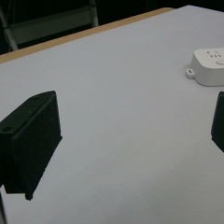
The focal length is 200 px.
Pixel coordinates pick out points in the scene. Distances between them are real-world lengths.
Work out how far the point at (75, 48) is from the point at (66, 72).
The segment joining the point at (75, 48) and the point at (66, 72) has a length of 4.5 inches.
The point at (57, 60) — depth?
Judging by eye, the point at (57, 60) is 16.9 inches from the camera.
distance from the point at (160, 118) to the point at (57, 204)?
The actual distance between the point at (160, 118) and the point at (57, 204) is close to 6.1 inches.
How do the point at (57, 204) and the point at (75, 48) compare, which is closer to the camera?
Of the point at (57, 204) and the point at (75, 48), the shallower in depth is the point at (57, 204).
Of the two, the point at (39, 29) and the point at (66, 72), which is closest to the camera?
For the point at (39, 29) versus the point at (66, 72), closer to the camera is the point at (66, 72).
